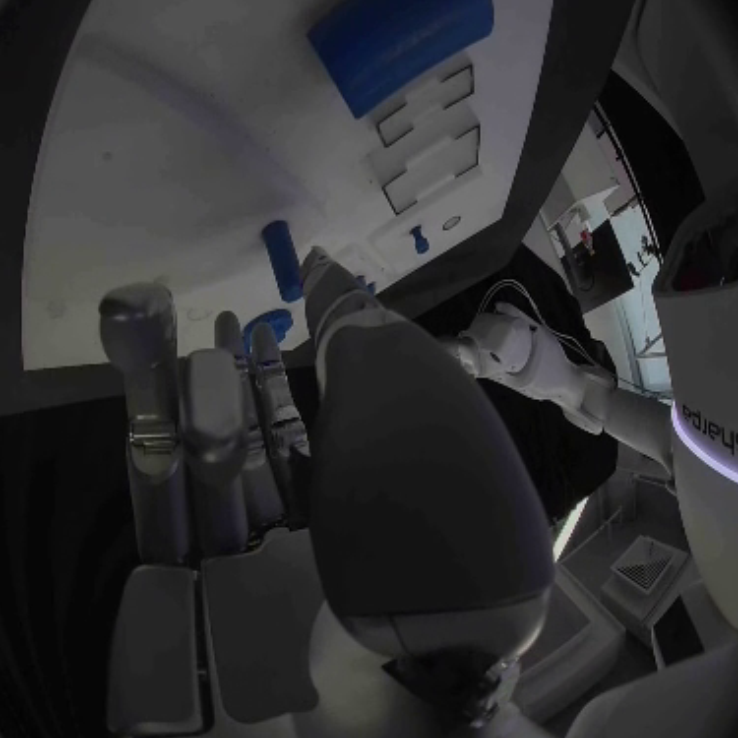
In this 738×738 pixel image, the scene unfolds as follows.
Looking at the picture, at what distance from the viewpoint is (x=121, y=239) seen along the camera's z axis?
0.078 metres

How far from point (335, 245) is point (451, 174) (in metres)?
0.102

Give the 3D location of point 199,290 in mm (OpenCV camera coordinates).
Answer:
(-111, -43, 150)

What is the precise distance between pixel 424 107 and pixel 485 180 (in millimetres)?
139

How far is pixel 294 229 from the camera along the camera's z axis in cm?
15.2

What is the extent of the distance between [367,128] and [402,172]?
29mm

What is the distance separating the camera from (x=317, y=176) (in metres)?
0.135

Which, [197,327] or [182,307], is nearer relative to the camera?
[182,307]

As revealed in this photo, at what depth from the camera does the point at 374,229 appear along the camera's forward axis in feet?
0.713

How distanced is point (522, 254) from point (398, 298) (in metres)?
1.251

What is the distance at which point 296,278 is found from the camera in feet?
0.448

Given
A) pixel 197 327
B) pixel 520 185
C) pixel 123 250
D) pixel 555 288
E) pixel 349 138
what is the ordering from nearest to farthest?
pixel 123 250 < pixel 349 138 < pixel 197 327 < pixel 520 185 < pixel 555 288

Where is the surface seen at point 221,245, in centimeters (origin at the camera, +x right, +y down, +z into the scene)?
(-8.1, -5.6, 12.6)

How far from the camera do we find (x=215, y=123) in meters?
0.073

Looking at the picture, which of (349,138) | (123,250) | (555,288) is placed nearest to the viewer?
(123,250)

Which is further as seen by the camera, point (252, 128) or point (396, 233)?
point (396, 233)

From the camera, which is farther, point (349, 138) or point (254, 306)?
point (254, 306)

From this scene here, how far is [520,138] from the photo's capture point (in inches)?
6.77

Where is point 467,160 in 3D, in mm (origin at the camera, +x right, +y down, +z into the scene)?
(66, -106, 146)

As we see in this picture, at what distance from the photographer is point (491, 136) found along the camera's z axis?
15.7 cm

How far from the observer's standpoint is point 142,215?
0.078 metres

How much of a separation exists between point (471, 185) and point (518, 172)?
76 millimetres

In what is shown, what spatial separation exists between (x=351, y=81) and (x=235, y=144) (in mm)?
52
